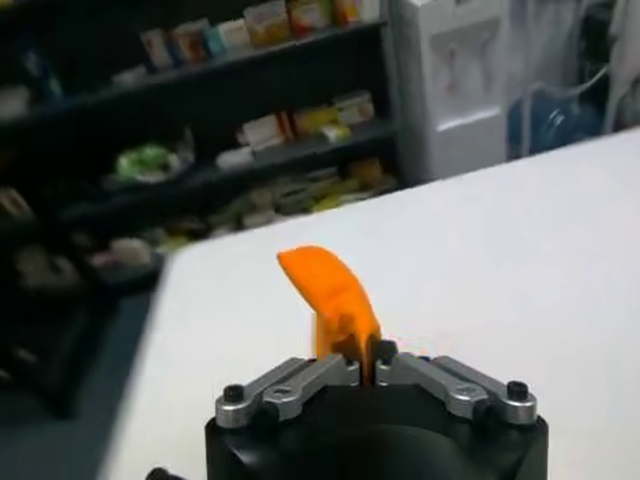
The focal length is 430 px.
What is the distance between the point at (x=55, y=438) and the point at (x=203, y=60), measured point to point?
1. 1.37 m
2. 0.86 m
1

The point at (x=132, y=303) vs the point at (x=601, y=24): is the first one nearer the camera?
1. No
2. Yes
1

What's the depth of the point at (x=203, y=60) in this frame?
1. 1.53 m
2. 0.75 m
3. 3.13 m
4. 0.37 m
1

Estimate how far from the lens the point at (x=133, y=334) is.
1. 1.22 m
2. 1.75 m
2

How much distance separates the camera from the point at (x=55, y=438)?
1. 6.89 m
2. 2.42 m
3. 4.08 m
4. 1.43 m
4

Estimate the real-world distance between the point at (x=133, y=334) and the point at (x=132, y=303).
1. 0.11 m
2. 0.20 m
3. 0.37 m
2

How far apart, point to point, are the point at (x=458, y=262) and the point at (x=9, y=382)?
1. 2.49 m
2. 1.71 m
3. 1.18 m
2

What's the range from the camera to the point at (x=9, y=382)?
1. 0.42 m
2. 1.56 m
3. 0.81 m
2

